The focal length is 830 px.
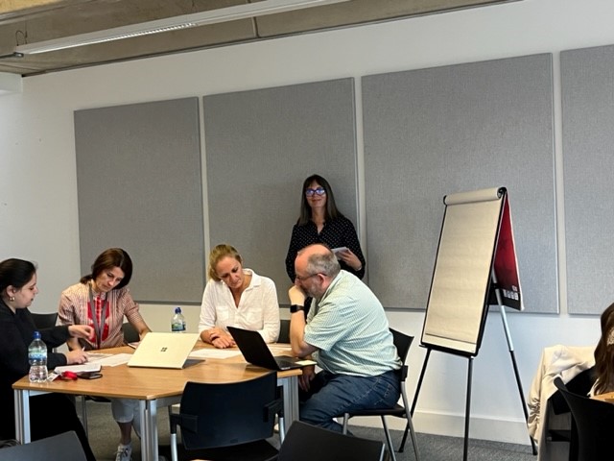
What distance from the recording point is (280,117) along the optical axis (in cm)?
648

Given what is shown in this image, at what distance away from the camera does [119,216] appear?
731cm

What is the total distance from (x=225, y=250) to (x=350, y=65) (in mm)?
1842

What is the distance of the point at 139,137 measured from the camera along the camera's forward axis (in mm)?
7156

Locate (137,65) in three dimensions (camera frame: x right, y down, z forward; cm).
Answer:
(-147, -143, 718)

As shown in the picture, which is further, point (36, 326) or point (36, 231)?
point (36, 231)

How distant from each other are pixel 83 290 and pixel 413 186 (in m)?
2.38

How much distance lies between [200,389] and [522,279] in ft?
8.93

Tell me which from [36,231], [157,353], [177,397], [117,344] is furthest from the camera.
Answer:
[36,231]

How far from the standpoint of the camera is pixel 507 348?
565cm

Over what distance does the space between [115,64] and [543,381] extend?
4933 mm

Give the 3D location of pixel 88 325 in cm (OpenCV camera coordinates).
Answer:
(-138, 60, 524)

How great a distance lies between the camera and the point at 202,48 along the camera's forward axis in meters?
6.85

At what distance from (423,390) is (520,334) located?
2.79 ft

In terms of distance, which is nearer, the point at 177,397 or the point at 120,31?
the point at 177,397

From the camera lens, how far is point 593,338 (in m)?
5.36

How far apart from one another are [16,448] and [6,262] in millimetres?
1872

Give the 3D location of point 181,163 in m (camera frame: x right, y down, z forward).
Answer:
(-1.05, -0.56, 6.96)

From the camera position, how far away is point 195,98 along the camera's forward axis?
6.85 m

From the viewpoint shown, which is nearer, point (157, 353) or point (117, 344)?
point (157, 353)

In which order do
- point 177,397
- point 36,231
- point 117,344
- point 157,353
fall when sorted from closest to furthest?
1. point 177,397
2. point 157,353
3. point 117,344
4. point 36,231

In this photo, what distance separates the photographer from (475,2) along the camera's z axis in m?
5.63

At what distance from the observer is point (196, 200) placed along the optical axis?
272 inches
